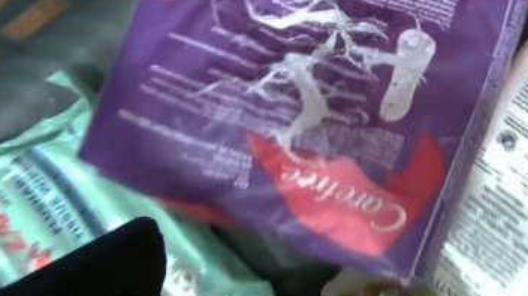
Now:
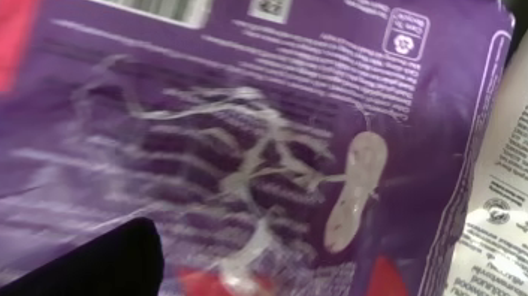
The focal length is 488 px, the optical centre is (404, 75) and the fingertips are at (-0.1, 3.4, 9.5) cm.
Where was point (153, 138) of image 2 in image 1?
[255, 30]
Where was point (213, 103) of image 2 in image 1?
[302, 9]
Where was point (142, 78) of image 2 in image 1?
out of view
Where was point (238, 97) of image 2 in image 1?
[319, 0]
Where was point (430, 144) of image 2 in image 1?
[466, 45]
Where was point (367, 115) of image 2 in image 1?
[417, 22]
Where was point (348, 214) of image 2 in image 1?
[400, 95]
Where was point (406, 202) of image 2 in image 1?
[447, 92]
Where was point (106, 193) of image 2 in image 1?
[209, 68]
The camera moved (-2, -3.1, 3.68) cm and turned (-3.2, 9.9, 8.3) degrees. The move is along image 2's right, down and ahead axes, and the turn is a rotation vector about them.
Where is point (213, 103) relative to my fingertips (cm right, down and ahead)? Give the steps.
Match in image 1: (302, 9)
Lens distortion: small
Without the rotation = (302, 9) rotated by (3.2, -9.9, -8.3) degrees = (197, -1)
Parallax in y = -1 − 103 = -104 px
Pixels from centre = -1 − 75 = -76 px
Depth = (focal length × move down − pixels from centre × move ahead) / parallax = (488 × (-3.1) − (-76) × 3.68) / (-104) = (-1512.8 − (-279.68)) / (-104) = -1233.12 / (-104) = 11.9 cm
Right of the camera = (x − centre x) × depth / focal length = (213 − 404) × 11.9 / 488 = -4.7 cm
Down from the camera = (y − centre y) × depth / focal length = (103 − 75) × 11.9 / 488 = 0.7 cm
From the fingertips = (right, down, depth) − fingertips = (-4.7, 0.7, 11.9) − (-0.1, 3.4, 9.5) = (-4.6, -2.7, 2.4) cm
If I closed now, would that point be between the fingertips? no
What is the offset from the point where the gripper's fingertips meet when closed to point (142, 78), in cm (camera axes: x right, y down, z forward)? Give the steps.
Match in image 1: out of view, so can't triangulate
Estimated depth ≈ 11.1 cm
Right of the camera = (x − centre x) × depth / focal length = (142 − 404) × 11.1 / 488 = -6.0 cm
Down from the camera = (y − centre y) × depth / focal length = (78 − 75) × 11.1 / 488 = 0.1 cm
From the fingertips = (right, down, depth) − fingertips = (-6.0, 0.1, 11.1) − (-0.1, 3.4, 9.5) = (-5.9, -3.3, 1.6) cm
If I closed now, would that point be between the fingertips? no
